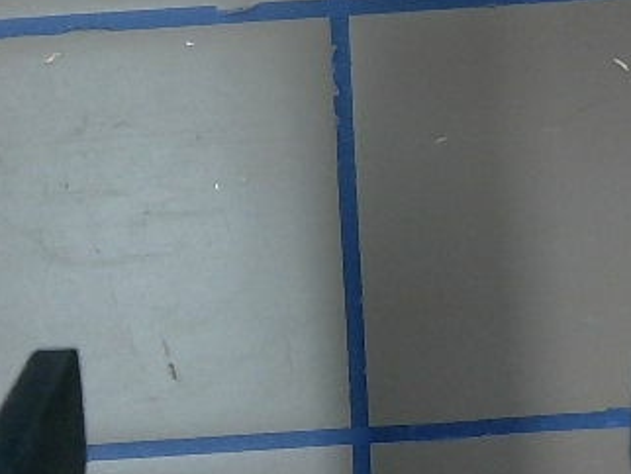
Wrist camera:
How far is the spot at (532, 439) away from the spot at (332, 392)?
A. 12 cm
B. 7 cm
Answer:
A.
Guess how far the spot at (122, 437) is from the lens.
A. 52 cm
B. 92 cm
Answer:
A.
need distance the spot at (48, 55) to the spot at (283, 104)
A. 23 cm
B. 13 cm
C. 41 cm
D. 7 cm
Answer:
B.
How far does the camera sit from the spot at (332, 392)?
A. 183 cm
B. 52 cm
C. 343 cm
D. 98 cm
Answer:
B.
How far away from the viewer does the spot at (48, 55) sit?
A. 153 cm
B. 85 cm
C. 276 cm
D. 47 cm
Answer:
D.
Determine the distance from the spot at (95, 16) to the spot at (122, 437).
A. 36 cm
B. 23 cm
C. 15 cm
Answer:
B.
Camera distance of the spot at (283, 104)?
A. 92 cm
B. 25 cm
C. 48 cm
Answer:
C.
